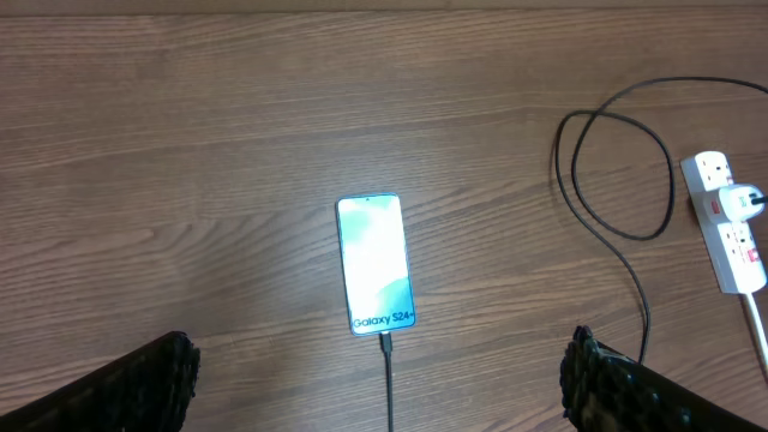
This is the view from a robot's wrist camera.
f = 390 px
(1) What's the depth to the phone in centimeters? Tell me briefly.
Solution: I'd say 45.9cm.
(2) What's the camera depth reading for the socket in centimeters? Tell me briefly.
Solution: Its depth is about 54.3cm.
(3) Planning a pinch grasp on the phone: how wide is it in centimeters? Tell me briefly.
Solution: 7.4cm wide.
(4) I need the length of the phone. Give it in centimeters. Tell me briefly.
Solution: About 15.6cm, I think.
